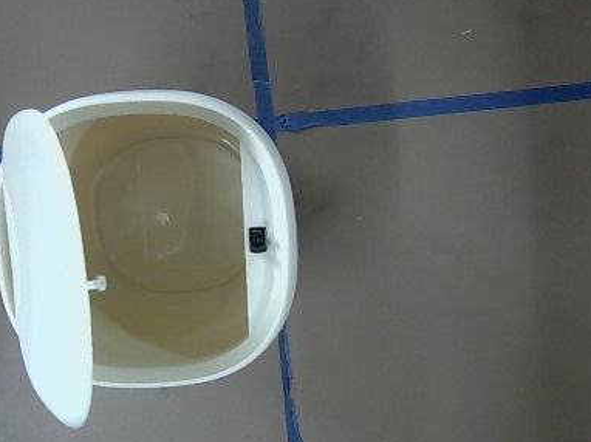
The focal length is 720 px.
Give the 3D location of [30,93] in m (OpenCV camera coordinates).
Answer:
(-0.158, -0.076, 0.427)

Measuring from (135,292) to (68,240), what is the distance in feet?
0.589

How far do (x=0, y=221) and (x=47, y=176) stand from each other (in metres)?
0.058

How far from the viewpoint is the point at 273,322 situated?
0.312m

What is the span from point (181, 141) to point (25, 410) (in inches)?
7.93

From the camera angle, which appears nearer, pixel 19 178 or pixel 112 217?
pixel 19 178

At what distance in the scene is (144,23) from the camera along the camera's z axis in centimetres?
42.6

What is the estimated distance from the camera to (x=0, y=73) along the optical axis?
1.394 ft

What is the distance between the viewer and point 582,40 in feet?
1.439

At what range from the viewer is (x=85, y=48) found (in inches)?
16.76

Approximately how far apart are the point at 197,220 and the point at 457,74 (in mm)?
179

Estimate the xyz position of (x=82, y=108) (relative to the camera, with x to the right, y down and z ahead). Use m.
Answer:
(-0.089, -0.047, 0.298)

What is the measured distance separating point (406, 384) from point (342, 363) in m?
0.043

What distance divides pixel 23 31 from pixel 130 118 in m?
0.140

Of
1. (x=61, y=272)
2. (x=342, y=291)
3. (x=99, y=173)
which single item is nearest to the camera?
(x=61, y=272)

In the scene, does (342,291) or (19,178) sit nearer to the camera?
(19,178)

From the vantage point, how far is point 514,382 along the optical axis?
0.462 m

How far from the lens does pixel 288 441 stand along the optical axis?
46.0 cm

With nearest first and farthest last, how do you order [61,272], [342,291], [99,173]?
[61,272] → [99,173] → [342,291]

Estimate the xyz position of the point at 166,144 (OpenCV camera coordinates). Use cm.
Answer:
(-7.7, -4.5, 42.5)

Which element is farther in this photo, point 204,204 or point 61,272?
point 204,204

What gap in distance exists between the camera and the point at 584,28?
438 millimetres

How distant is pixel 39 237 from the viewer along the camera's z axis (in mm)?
270
